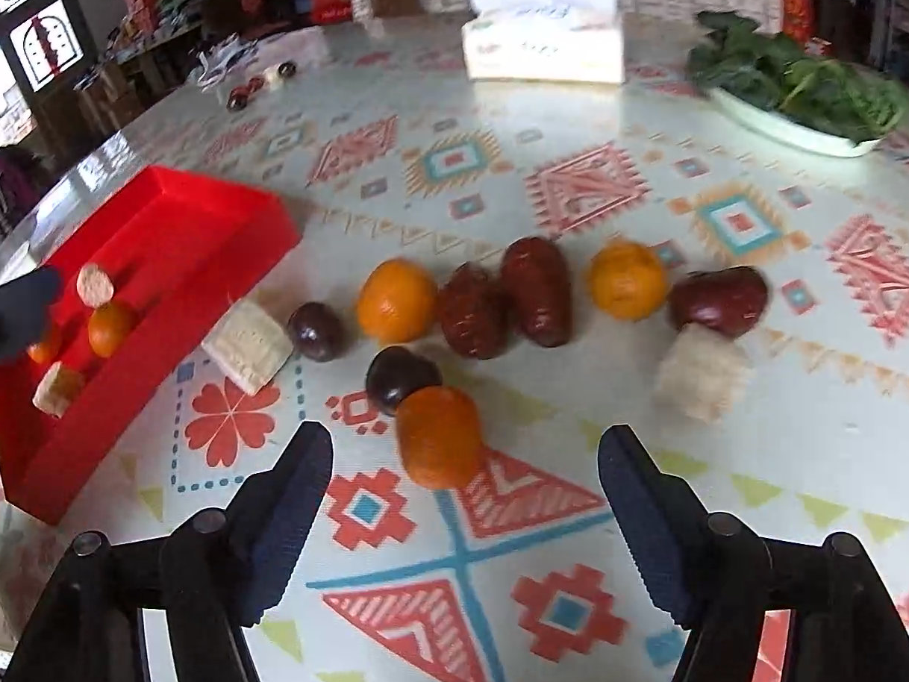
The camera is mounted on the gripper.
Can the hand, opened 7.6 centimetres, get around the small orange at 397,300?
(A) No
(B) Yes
B
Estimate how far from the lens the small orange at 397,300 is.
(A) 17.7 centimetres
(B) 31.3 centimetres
A
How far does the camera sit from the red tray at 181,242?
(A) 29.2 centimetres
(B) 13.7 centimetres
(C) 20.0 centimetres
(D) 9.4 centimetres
A
